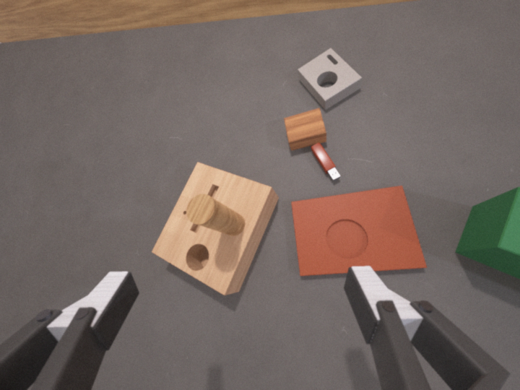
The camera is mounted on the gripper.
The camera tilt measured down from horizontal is 66 deg.
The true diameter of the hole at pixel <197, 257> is 1.1 in.
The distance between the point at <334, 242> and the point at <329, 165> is 3.3 in.
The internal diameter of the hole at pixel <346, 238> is 1.5 in.
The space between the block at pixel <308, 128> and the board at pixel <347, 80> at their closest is 0.5 in.
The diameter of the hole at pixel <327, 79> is 1.0 in.
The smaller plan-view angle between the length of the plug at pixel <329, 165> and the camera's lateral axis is 66 deg.
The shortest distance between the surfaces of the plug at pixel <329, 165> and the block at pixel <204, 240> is 2.4 in.
